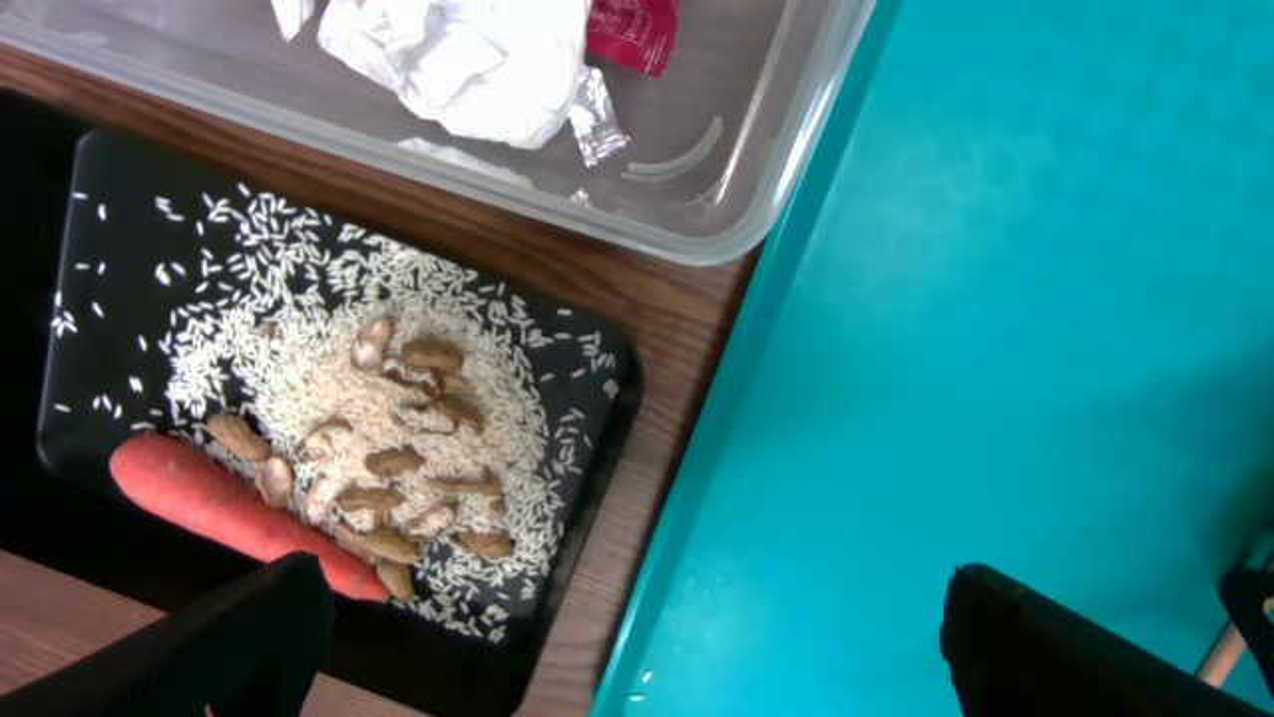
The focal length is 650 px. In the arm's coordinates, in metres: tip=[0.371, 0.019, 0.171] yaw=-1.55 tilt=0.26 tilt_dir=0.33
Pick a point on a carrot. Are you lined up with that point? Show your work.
Carrot: pixel (170, 478)
Going straight down, the gripper lands at: (673, 354)
Offset right in the picture ≈ -0.216 m
Offset up in the picture ≈ -0.056 m
Picture right, in the arm's axes = (cos(yaw), sin(yaw)) = (cos(-1.55), sin(-1.55)) = (0.021, -1.000)
Picture up, in the arm's axes = (-sin(yaw), cos(yaw)) = (1.000, 0.021)
Move = offset right × picture right + offset up × picture up = -0.216 × (0.021, -1.000) + (-0.056) × (1.000, 0.021) = (-0.061, 0.215) m
Goal = tip + move = (0.371, 0.019) + (-0.061, 0.215) = (0.310, 0.234) m
Distance to move = √((-0.061)² + 0.215²) = 0.223 m
Lined up (within 0.02 m)? 0.223 ≥ 0.02, so no
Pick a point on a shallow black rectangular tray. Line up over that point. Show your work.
Shallow black rectangular tray: pixel (72, 526)
Going straight down, the gripper lands at: (673, 354)
Offset right in the picture ≈ -0.279 m
Offset up in the picture ≈ -0.086 m
Picture right, in the arm's axes = (cos(yaw), sin(yaw)) = (cos(-1.55), sin(-1.55)) = (0.021, -1.000)
Picture up, in the arm's axes = (-sin(yaw), cos(yaw)) = (1.000, 0.021)
Move = offset right × picture right + offset up × picture up = -0.279 × (0.021, -1.000) + (-0.086) × (1.000, 0.021) = (-0.092, 0.277) m
Goal = tip + move = (0.371, 0.019) + (-0.092, 0.277) = (0.279, 0.296) m
Distance to move = √((-0.092)² + 0.277²) = 0.292 m
Lined up before moving (within 0.02 m)? 0.292 ≥ 0.02, so no
